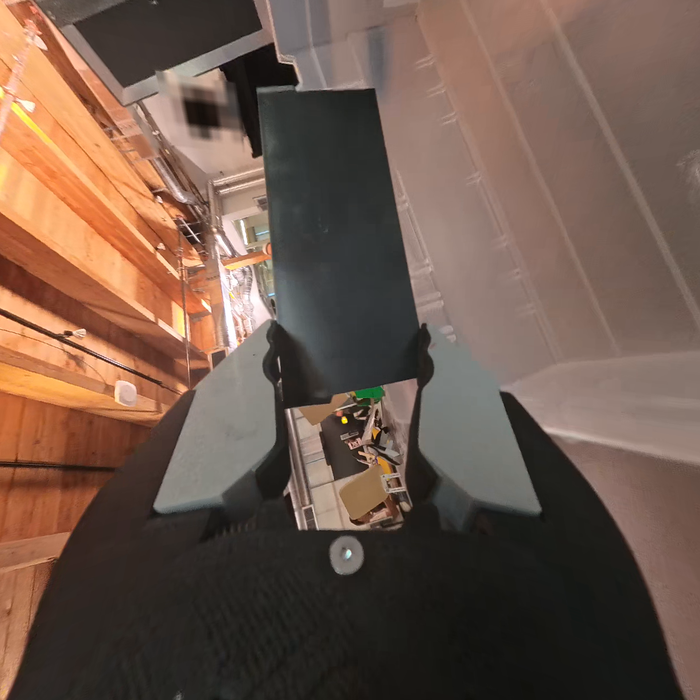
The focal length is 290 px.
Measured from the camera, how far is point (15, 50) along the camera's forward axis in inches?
123.79

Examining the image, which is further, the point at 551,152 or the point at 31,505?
the point at 31,505

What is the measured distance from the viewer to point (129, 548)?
54 mm

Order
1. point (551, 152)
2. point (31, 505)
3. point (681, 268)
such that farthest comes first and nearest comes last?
point (31, 505)
point (551, 152)
point (681, 268)

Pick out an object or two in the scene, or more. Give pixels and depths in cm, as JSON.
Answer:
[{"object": "dark teal flat rectangular block", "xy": [333, 234], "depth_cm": 14.0}, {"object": "translucent white sheet", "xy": [549, 189], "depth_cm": 14.4}]

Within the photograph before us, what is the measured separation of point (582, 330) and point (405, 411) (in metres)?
0.528

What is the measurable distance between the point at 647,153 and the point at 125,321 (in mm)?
4771

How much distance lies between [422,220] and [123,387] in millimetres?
3683

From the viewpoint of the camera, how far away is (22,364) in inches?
83.67

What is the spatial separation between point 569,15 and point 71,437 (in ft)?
12.716

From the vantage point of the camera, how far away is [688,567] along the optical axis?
0.435 ft

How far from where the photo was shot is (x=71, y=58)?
3.477m

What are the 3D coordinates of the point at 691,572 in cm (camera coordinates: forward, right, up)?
(13.2, 15.4, -10.0)

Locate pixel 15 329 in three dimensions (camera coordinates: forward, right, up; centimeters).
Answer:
(253.7, -289.3, 17.8)

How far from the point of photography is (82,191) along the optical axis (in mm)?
3466

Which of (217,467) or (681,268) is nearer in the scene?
(217,467)

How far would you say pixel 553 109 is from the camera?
130 millimetres

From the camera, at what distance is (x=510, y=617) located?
0.043 meters
